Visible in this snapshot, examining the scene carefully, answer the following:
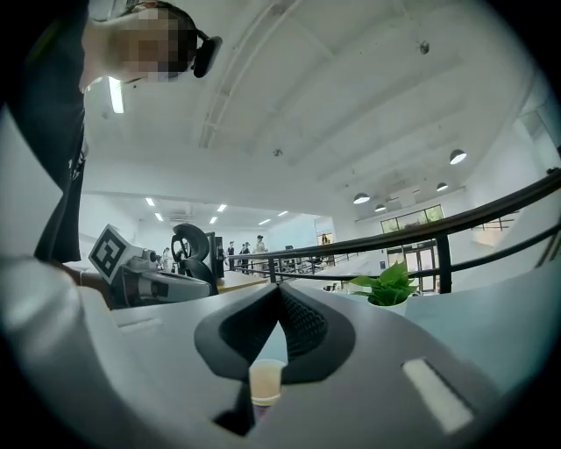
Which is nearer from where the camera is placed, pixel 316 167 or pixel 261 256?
pixel 261 256

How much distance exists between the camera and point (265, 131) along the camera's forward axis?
2697 mm

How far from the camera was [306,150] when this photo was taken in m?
3.59

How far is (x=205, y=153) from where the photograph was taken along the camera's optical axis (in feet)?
8.78

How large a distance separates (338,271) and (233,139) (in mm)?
5332

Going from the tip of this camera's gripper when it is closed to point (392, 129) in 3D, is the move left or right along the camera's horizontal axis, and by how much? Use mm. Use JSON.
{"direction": "right", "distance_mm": 3061}

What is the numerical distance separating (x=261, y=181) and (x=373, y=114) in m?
3.38

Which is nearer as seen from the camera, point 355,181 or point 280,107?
point 280,107

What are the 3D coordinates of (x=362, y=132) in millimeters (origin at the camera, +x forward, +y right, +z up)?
(2901, 2210, 2394)

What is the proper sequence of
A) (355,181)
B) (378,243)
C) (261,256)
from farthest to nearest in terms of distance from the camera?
(355,181) → (261,256) → (378,243)

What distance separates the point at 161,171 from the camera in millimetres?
2079

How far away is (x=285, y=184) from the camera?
13.344ft

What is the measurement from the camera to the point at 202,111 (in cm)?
178.1

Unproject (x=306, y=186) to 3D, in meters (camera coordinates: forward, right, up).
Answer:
(4.632, 0.899, 1.232)

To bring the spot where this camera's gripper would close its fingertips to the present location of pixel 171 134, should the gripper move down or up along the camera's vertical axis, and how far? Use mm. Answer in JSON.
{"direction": "up", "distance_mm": 1914}

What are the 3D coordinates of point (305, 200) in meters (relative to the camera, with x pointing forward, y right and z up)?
(4.588, 0.851, 0.715)

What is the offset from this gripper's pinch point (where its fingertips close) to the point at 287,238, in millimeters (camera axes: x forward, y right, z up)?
(5684, 263, -749)

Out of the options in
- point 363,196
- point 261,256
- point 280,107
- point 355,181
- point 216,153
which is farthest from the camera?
point 355,181

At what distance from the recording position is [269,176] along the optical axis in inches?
146.47

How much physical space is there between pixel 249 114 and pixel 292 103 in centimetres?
88.5

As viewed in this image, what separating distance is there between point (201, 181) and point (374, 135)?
4.67m

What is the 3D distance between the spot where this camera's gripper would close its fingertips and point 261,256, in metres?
1.52

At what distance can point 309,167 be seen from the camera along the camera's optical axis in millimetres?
4391

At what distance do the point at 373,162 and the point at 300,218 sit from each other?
372.7 centimetres

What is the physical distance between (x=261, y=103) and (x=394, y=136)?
3797mm

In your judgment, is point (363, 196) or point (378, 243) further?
point (363, 196)

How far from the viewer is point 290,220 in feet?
19.75
